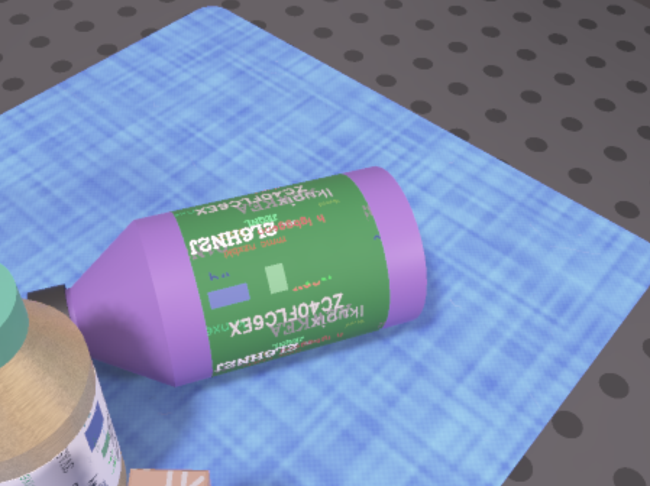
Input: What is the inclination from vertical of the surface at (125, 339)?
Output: ~23 degrees
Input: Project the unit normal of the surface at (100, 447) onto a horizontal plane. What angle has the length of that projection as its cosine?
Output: ~0 degrees
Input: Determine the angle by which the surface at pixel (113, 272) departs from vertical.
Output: ~55 degrees
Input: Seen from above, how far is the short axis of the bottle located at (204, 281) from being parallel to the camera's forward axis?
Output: ~21 degrees
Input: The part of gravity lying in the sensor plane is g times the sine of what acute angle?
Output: ~41 degrees
